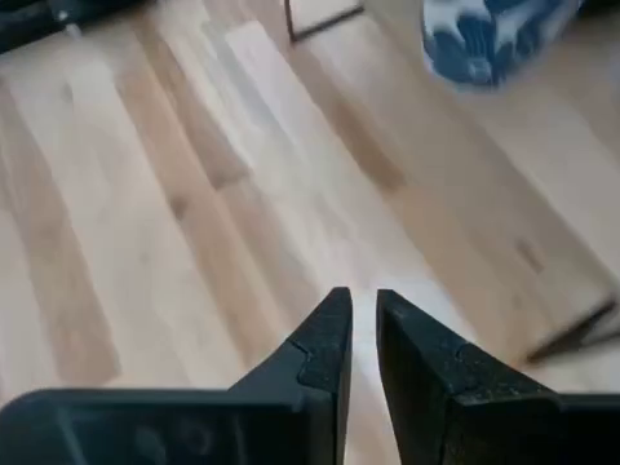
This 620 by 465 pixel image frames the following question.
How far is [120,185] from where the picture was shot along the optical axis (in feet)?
1.363

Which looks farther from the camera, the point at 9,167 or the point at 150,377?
the point at 9,167

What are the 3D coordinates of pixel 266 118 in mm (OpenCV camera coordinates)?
(-44, -118, 438)

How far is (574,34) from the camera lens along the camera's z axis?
0.258 metres

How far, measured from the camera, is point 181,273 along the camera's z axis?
1.229 feet

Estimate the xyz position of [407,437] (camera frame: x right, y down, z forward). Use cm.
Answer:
(1.9, 4.0, 8.0)

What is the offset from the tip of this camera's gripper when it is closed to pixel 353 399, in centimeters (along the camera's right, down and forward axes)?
(1.9, 10.9, 21.2)

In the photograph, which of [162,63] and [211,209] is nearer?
[211,209]

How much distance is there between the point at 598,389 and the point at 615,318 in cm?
6.1

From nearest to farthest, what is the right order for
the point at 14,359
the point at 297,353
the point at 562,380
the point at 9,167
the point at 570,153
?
the point at 297,353 < the point at 570,153 < the point at 562,380 < the point at 14,359 < the point at 9,167

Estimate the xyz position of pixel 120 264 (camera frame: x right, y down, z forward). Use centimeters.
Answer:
(-16.9, 2.8, 38.2)

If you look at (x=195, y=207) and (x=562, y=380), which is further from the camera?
(x=195, y=207)

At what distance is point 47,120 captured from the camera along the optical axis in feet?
1.489

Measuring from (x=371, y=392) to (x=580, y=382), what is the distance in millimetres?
162

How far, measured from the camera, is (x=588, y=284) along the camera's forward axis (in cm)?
34.4

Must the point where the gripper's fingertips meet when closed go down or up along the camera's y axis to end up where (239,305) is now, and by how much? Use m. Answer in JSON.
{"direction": "down", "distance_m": 0.043}

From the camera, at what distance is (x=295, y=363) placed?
6.6 cm

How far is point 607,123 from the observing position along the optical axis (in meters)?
0.228

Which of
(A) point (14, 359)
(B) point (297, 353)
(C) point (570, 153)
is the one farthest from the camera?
(A) point (14, 359)

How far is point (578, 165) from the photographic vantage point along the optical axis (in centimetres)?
21.8

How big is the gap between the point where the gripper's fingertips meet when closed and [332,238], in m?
0.271

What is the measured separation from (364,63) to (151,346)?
0.356 meters

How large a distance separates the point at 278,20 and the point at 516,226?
0.353 meters

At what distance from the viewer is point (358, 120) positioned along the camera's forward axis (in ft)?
1.408

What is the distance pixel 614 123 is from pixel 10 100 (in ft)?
1.833

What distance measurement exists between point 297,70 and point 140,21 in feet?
0.684

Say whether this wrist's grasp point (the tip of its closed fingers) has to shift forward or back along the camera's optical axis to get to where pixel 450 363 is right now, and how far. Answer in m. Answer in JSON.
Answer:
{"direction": "back", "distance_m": 0.042}
